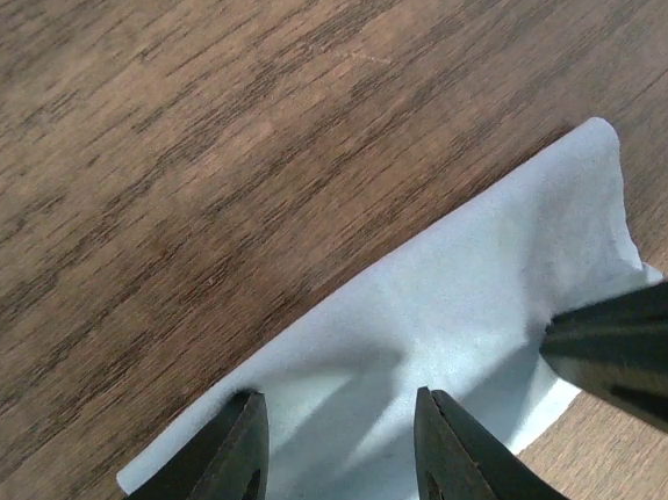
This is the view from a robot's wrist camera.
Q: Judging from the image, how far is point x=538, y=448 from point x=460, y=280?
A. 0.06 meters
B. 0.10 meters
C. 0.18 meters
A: A
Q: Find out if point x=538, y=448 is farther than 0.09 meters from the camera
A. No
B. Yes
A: B
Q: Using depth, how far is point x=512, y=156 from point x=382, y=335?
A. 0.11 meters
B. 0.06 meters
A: B
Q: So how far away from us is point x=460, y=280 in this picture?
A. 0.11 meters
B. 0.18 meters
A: A
